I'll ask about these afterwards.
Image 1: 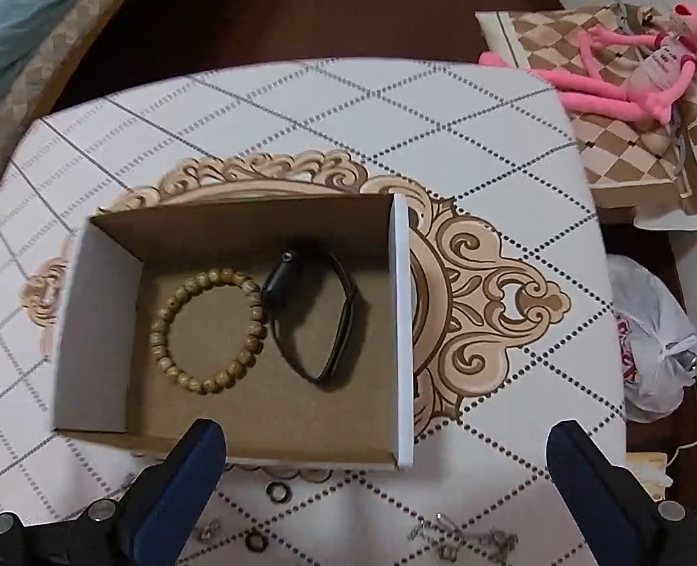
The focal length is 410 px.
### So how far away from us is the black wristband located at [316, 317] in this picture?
Depth: 9.3in.

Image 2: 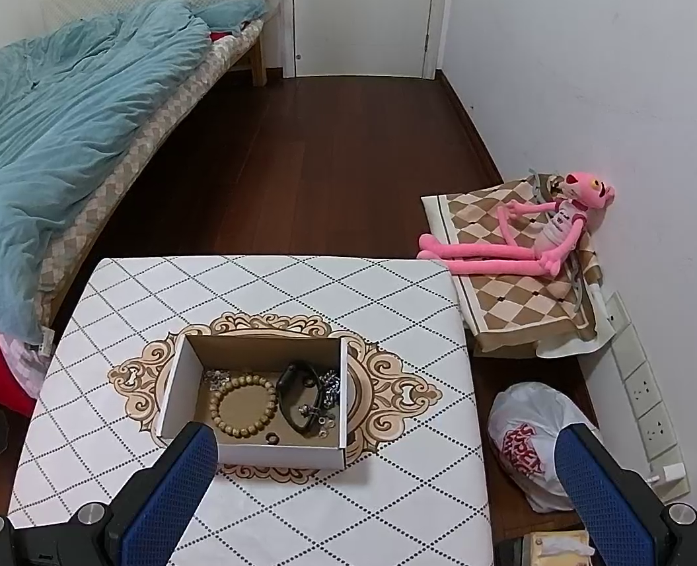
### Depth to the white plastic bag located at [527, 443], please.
It's about 25.2in away.

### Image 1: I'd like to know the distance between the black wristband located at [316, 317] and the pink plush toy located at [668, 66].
The distance is about 26.7in.

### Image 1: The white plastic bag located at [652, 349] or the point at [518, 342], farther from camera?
The more distant is the white plastic bag located at [652, 349].

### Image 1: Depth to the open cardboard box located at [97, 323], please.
I'd say 8.1in.

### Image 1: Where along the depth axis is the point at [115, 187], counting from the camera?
Roughly 11.5in from the viewpoint.

